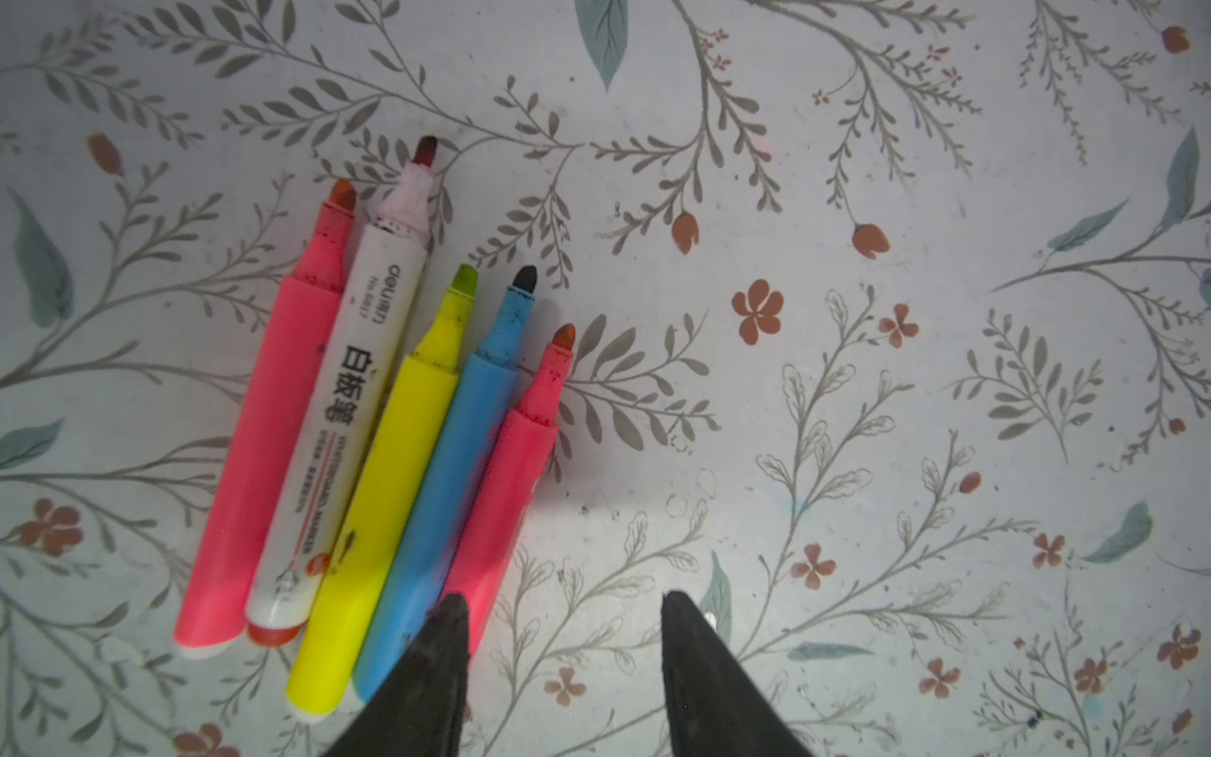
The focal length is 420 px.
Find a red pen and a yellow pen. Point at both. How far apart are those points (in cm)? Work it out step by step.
Red pen: at (519, 458), depth ≈ 11.3 cm
Yellow pen: at (422, 392), depth ≈ 10.9 cm
Gap in the image plane ≈ 2.9 cm
Depth gap = 11.3 - 10.9 = 0.4 cm
Total distance = √(gap in the image plane² + depth gap²) = √(2.9² + 0.4²) = 2.9 cm
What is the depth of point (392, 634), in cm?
11.5
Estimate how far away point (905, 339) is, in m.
0.131
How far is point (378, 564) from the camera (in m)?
0.113
